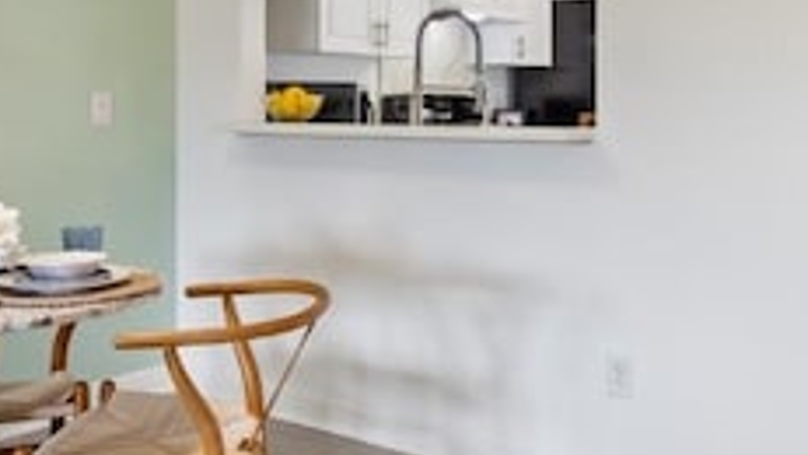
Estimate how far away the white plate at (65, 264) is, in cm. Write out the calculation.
Edge pixels: (21, 267), (108, 264)
Physical size ≈ 19.2 cm
Size in pixels = sqrt((108 - 21)^2 + (267 - 264)^2) = 87 px
Focal length ≈ 1020 px
Depth = focal length * physical size / size in pixels = 1020 * 19.2 / 87 = 225.1 cm
